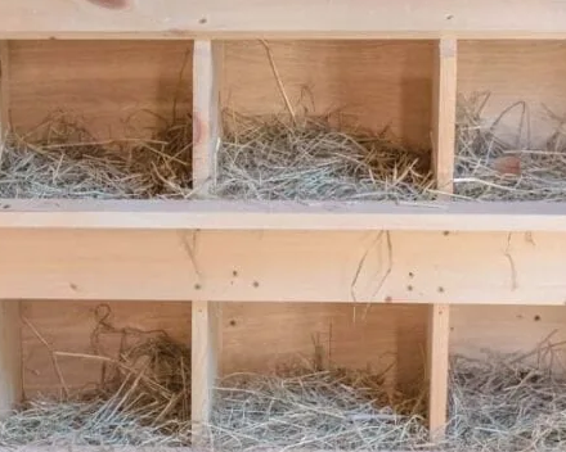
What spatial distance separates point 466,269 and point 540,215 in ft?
0.64

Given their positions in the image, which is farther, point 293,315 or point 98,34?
point 293,315

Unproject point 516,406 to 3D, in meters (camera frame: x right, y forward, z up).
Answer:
(0.54, 2.33, -0.41)

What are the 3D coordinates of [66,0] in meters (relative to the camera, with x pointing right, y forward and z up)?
(-0.45, 2.15, 0.47)

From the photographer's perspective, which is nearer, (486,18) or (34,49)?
(486,18)

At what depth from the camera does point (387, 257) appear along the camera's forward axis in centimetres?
211

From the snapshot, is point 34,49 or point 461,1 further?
point 34,49

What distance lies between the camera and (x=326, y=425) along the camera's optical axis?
7.61 ft

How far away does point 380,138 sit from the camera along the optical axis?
2.41m

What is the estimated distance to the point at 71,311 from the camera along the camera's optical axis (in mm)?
2558

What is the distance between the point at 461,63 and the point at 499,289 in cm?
58

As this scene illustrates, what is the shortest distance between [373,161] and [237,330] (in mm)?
550

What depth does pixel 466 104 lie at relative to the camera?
7.84 feet

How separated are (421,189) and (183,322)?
726 mm

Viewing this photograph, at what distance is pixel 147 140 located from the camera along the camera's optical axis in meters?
2.44

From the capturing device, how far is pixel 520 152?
92.3 inches

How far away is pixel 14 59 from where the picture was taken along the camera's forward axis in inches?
97.4

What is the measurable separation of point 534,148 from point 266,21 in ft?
2.39

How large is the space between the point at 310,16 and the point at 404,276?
0.57m

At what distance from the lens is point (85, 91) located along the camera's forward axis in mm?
2472

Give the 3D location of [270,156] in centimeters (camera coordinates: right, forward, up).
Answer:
(-3, 233, 16)
